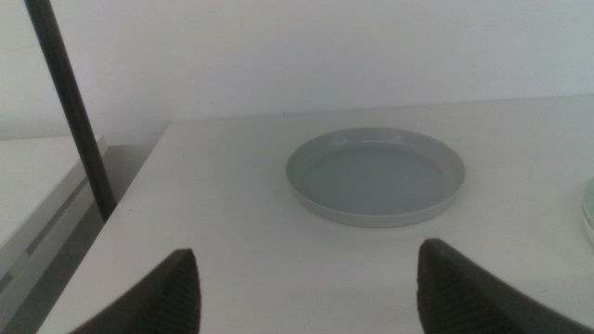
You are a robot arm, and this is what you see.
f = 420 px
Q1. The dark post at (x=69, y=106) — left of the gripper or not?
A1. yes

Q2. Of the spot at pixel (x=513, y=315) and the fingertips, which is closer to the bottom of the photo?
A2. the spot at pixel (x=513, y=315)

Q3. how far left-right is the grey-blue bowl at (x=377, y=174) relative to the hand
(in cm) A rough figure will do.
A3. right by 8

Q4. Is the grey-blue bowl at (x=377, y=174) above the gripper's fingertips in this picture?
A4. yes

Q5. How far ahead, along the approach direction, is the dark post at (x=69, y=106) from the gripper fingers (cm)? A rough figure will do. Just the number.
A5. 29

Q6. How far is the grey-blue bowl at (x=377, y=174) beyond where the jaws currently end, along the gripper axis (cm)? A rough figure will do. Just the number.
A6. 33

